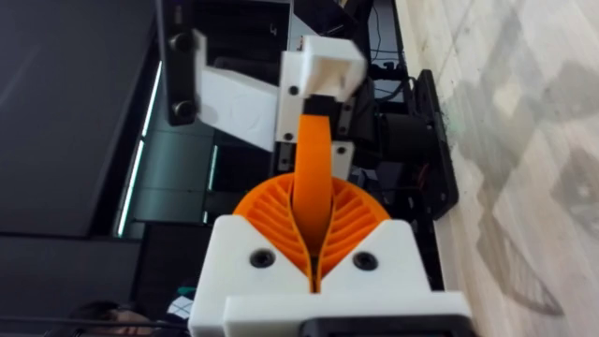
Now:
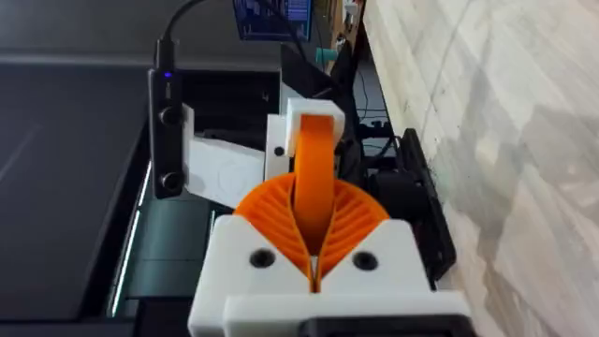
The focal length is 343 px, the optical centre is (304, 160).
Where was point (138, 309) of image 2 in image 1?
[145, 231]
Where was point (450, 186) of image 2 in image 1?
[461, 131]
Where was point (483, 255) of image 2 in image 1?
[482, 201]
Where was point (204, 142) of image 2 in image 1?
[216, 73]
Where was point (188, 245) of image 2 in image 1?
[191, 177]
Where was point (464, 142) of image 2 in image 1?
[482, 86]
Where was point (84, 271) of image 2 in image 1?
[91, 194]
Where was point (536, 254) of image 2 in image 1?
[540, 198]
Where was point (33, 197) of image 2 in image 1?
[37, 120]
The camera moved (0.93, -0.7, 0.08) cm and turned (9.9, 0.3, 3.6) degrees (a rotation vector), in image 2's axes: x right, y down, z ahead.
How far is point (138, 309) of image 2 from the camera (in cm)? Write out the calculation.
Same point in image 1: (145, 231)
Lens distortion: small
Corrected for the turn = (145, 231) rotated by (-9.9, -0.3, -3.6) degrees = (141, 307)
Shift in x = 141 - 138 = 3 px, too small to triangulate
Depth ≈ 168.5 cm
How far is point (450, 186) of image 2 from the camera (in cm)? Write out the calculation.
Same point in image 1: (461, 131)
Lens distortion: small
Corrected for the turn = (461, 131) rotated by (-9.9, -0.3, -3.6) degrees = (458, 181)
Shift in x = 458 - 450 = 8 px, too small to triangulate
Depth ≈ 37.8 cm
